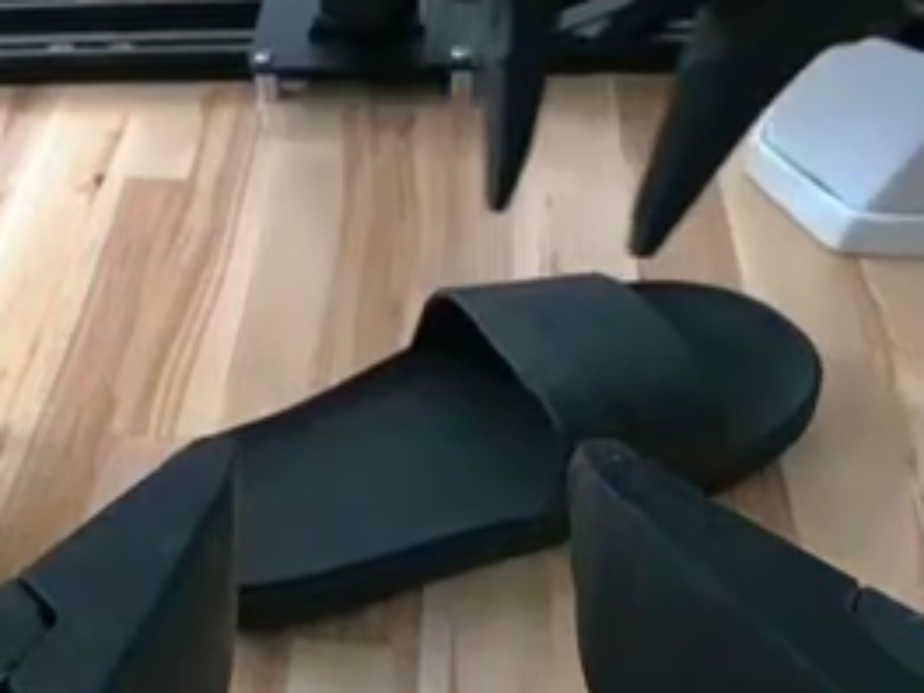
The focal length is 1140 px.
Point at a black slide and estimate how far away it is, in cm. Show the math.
Location: (400, 477)
Edges: (465, 287), (547, 544)
Span in pixels = sqrt((547 - 465)^2 + (544 - 287)^2) = 270 px
True span: about 9.5 cm
Depth = focal length * true span / span in pixels = 1140 * 9.5 / 270 = 40.1 cm
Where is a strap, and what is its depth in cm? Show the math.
Location: (586, 344)
Edges: (473, 288), (720, 434)
Span in pixels = sqrt((720 - 473)^2 + (434 - 288)^2) = 287 px
True span: about 10.1 cm
Depth = focal length * true span / span in pixels = 1140 * 10.1 / 287 = 40.1 cm
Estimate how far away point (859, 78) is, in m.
0.467
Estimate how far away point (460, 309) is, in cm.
42.7
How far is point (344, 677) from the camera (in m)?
0.385
